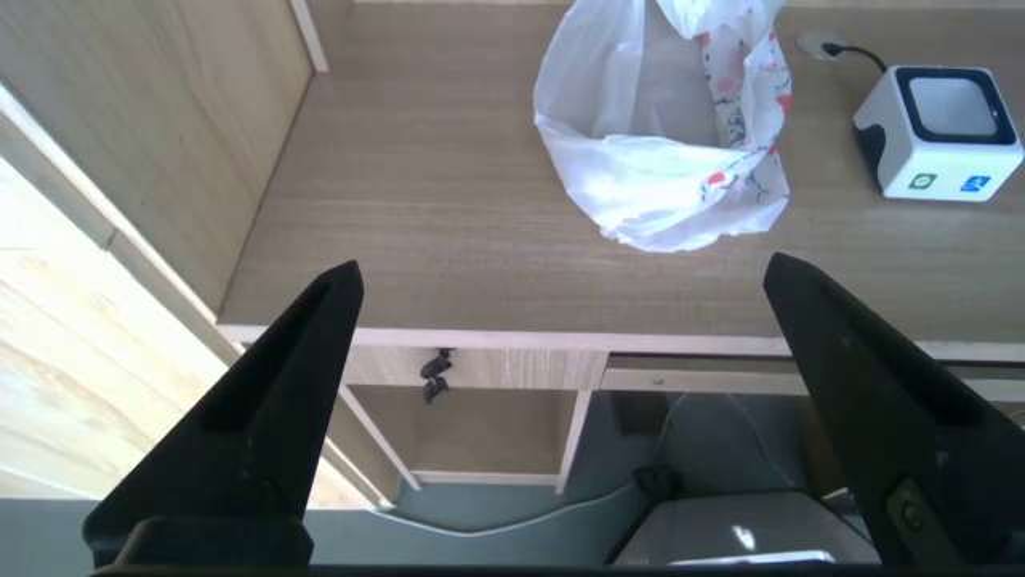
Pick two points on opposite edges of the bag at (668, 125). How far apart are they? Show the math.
Real size: about 21.5 cm
Endpoints: (537, 125), (782, 125)
Apparent size = 782 - 537 = 245 px
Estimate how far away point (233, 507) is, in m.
0.075
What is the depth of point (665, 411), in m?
1.130
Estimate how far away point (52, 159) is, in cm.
27.3
